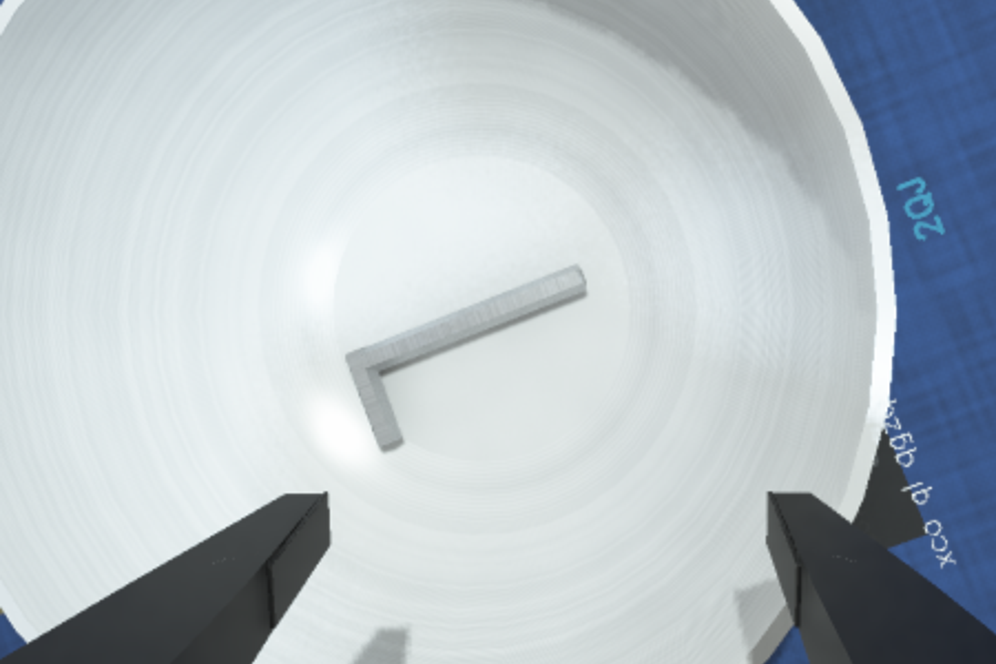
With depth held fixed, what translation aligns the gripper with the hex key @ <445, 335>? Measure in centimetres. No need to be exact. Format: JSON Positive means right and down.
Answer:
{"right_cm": -3, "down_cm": 0}
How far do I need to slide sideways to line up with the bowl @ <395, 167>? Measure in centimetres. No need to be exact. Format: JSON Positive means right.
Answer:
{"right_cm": -4}
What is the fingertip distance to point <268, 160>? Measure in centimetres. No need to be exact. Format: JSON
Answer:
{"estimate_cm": 15}
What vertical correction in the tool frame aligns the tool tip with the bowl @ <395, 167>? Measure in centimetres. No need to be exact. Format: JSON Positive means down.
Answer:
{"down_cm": -4}
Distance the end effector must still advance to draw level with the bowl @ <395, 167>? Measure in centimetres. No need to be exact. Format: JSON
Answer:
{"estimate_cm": 12}
